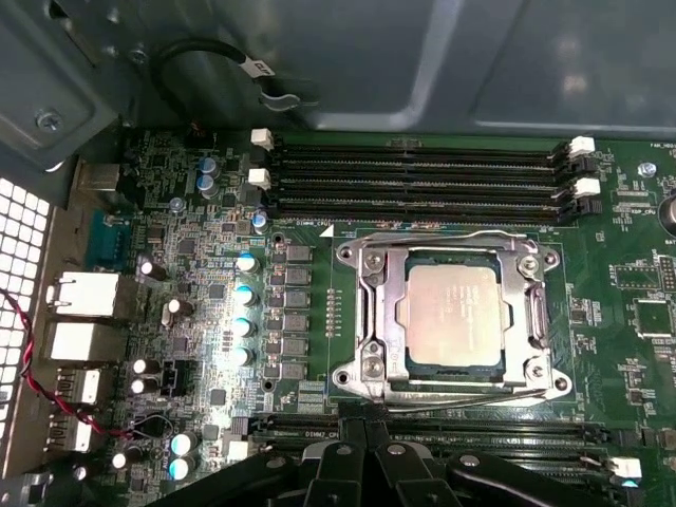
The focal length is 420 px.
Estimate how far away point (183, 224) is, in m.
0.199
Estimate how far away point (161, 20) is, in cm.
14.6
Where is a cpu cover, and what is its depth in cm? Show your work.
Pixel: (453, 251)
Edge pixels: (447, 235), (450, 407)
Size in the image = √((450 - 447)² + (407 - 235)²) = 172 px
Real size ≈ 7.6 cm
Depth = focal length · real size / size in the image = 420 · 7.6 / 172 = 18.6 cm
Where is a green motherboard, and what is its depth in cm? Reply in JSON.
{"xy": [211, 210], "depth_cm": 20.0}
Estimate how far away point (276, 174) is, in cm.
19.1
